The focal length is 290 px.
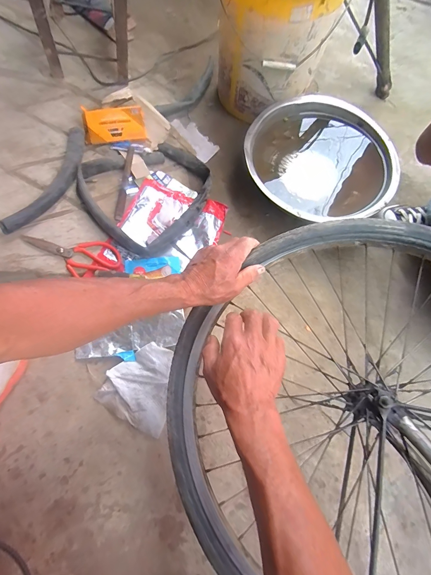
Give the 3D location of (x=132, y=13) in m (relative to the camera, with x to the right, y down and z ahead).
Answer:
(-0.283, -0.938, 1.004)

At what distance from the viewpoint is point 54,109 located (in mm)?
760

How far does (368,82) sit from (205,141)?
0.71 m

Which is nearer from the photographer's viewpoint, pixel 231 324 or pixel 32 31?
pixel 231 324

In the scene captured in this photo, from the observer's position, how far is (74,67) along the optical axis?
860 millimetres

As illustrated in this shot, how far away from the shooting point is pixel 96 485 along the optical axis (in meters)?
0.51

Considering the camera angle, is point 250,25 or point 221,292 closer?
point 221,292

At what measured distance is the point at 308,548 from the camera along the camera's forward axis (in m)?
0.24

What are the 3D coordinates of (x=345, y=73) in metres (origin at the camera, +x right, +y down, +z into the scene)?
(0.475, -0.781, 1.066)

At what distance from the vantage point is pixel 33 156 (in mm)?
692

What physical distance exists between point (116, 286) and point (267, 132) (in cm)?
63.8

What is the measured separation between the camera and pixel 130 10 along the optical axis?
1.01 m

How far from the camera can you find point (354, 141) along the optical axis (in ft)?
2.69

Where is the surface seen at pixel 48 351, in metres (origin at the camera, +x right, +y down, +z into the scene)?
(-0.187, 0.072, 0.328)

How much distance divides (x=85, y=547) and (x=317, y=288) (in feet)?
2.17

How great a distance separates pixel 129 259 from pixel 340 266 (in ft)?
1.70

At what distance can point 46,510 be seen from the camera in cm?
49.7

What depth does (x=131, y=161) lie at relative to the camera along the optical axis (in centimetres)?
72.8

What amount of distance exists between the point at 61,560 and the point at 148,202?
0.70m

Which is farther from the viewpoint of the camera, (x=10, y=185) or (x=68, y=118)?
(x=68, y=118)

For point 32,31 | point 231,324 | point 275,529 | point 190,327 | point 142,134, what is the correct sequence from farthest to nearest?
point 32,31 → point 142,134 → point 190,327 → point 231,324 → point 275,529

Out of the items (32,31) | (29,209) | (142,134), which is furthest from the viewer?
(32,31)

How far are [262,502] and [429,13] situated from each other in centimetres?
210.6
